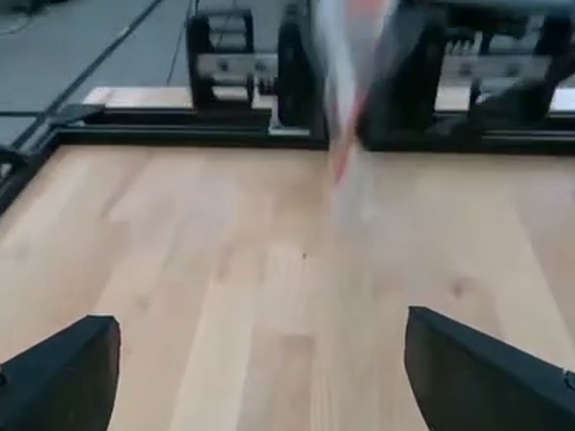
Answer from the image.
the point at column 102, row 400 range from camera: 0.087 metres.
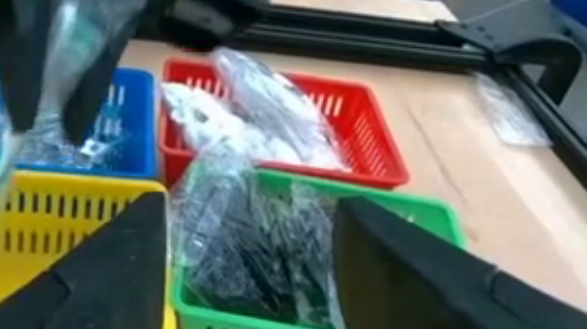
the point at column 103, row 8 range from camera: 0.228 metres.
